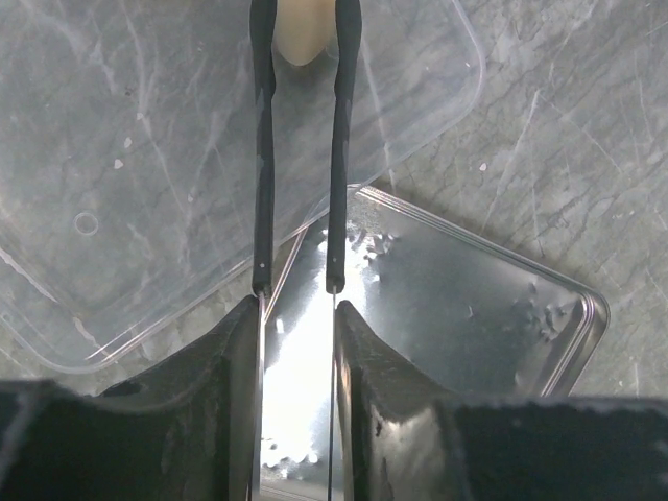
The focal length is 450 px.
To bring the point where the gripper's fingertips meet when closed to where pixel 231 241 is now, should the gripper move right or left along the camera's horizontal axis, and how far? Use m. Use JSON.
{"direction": "left", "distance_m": 0.039}

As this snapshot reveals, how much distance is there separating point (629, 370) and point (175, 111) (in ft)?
0.99

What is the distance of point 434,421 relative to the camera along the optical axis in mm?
34

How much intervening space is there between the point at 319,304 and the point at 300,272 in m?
0.02

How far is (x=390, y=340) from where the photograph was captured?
249 mm

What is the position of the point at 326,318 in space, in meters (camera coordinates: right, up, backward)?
(-0.004, -0.036, -0.240)

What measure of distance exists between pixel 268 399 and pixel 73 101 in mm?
175

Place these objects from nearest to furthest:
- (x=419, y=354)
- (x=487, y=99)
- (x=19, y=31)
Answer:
(x=19, y=31) < (x=487, y=99) < (x=419, y=354)

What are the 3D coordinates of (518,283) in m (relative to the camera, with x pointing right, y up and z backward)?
(0.103, -0.018, -0.255)

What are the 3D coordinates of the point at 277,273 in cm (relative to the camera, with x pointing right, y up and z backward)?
(-2.9, -1.2, -22.9)

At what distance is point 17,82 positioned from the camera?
7.43 inches

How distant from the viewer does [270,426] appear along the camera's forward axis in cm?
24.9

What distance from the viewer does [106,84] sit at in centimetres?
19.5

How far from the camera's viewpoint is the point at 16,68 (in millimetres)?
188

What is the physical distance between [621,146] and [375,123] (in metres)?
0.14

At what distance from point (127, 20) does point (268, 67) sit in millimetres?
79

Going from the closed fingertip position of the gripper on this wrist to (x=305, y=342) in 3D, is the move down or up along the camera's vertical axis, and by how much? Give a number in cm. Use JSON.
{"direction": "down", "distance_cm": 3.1}

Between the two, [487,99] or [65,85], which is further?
[487,99]

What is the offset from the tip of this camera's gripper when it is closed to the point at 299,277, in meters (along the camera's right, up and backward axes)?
(-0.007, 0.005, -0.083)

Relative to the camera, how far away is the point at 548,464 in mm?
32

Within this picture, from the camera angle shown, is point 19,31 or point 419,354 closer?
point 19,31

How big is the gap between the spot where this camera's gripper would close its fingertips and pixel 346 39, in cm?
9.6

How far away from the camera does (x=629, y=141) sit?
0.814 ft

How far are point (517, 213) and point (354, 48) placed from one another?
0.13m

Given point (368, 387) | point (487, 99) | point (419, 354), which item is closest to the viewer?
point (368, 387)

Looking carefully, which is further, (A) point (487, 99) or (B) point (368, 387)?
(A) point (487, 99)

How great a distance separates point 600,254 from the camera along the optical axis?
0.26m
